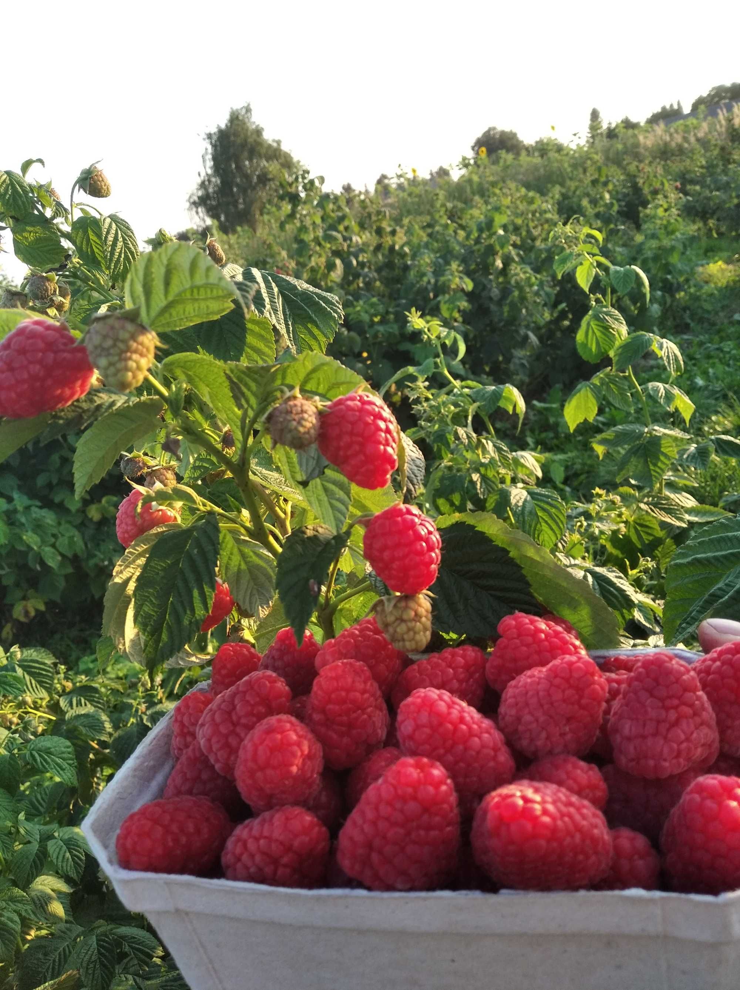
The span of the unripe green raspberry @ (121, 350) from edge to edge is 1.5 cm.
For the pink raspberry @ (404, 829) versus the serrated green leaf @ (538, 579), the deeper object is the serrated green leaf.
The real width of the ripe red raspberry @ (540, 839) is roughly 2.0 cm.
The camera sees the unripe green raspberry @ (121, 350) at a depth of 26.4 cm.
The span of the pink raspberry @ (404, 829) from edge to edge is 2.2 cm.
